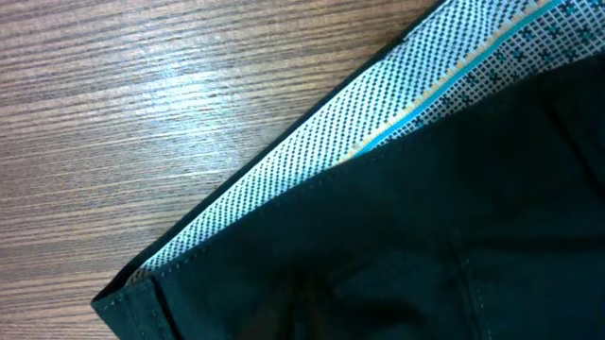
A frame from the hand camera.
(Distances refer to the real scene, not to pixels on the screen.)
Between point (162, 270) and point (289, 268), how far is it?
4.9 centimetres
distance from camera to point (354, 107)?
10.0 centimetres
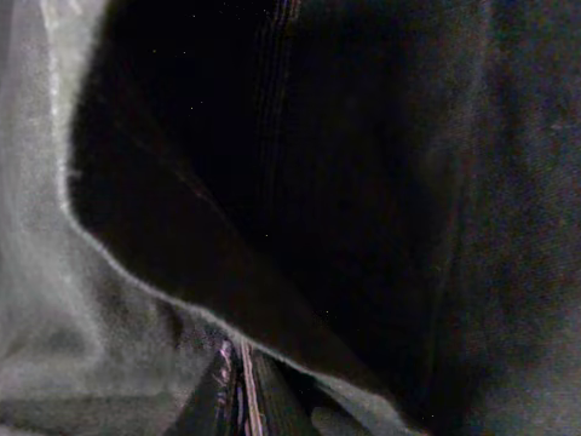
Between point (379, 320) and point (504, 276), how far is it?
2.9 centimetres
distance from camera to point (546, 113)?
9.2 centimetres
